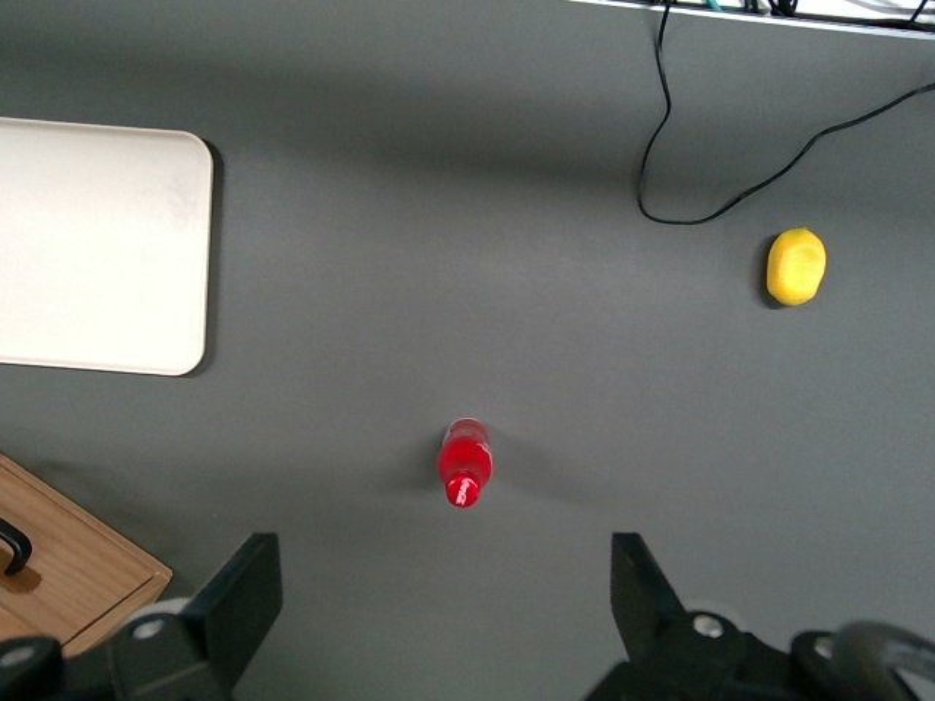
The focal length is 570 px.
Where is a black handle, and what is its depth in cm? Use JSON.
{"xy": [10, 533], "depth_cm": 51.4}
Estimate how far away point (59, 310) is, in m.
0.628
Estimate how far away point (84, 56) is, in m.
0.610
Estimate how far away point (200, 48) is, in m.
0.610
